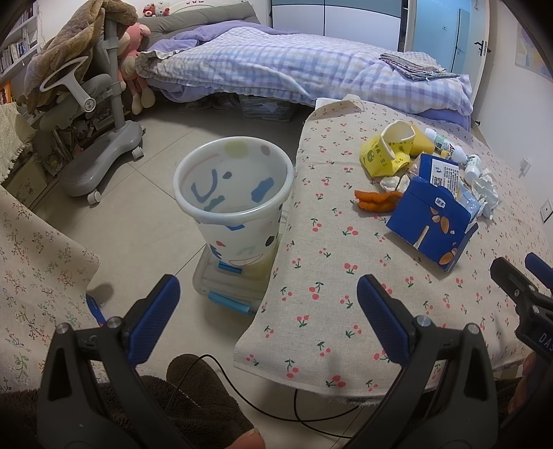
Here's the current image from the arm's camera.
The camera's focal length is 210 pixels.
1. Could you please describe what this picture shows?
It shows a bedroom with a bed at the back and a table under a floral cloth holding several yellow, blue and orange items, with dark gripper fingers at the bottom.
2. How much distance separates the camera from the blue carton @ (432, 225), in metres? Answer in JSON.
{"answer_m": 0.180}
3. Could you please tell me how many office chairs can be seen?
One office chair.
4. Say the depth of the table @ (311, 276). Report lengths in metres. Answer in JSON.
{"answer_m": 0.201}
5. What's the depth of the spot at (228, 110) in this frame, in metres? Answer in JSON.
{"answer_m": 1.150}
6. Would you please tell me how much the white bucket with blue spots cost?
I can't tell its price from the photo.
